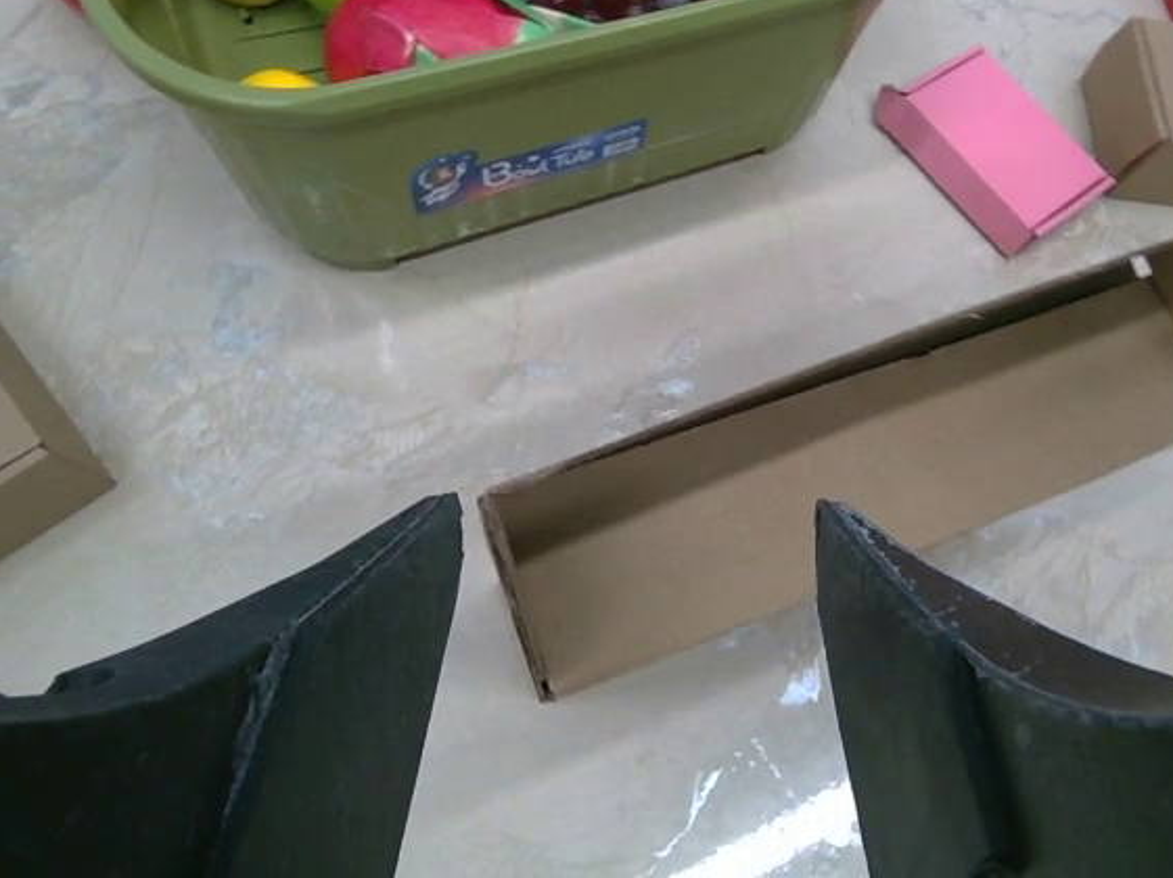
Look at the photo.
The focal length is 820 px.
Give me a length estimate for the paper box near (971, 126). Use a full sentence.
A ruler laid along the paper box near (971, 126) would read about 12.9 cm.

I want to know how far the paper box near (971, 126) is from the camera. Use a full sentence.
Along the camera's viewing axis, the paper box near (971, 126) is 52.1 cm out.

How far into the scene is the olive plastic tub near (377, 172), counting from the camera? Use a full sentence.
Measured from the camera, the olive plastic tub near (377, 172) is 34.8 cm away.

